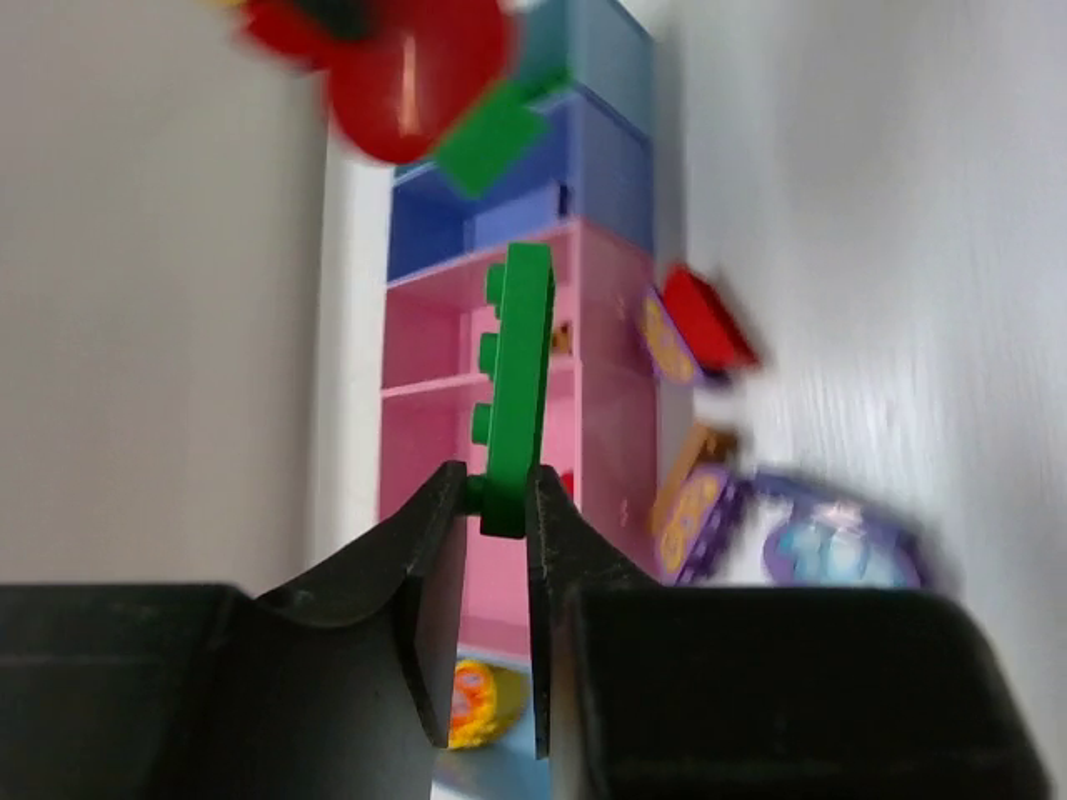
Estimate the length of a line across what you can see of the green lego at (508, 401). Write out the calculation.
True span ≈ 6.3 cm
Edges: (496, 535), (524, 244)
Span in the image = √((524 − 496)² + (535 − 244)²) = 292 px
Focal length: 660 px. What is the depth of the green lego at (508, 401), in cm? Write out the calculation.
Depth = focal length × true span / span in the image = 660 × 6.3 / 292 = 14.2 cm
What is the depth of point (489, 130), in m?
0.195
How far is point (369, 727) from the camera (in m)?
0.061
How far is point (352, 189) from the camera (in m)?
0.627
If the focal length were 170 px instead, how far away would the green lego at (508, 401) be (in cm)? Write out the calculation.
Depth = focal length × true span / span in the image = 170 × 6.3 / 292 = 3.7 cm
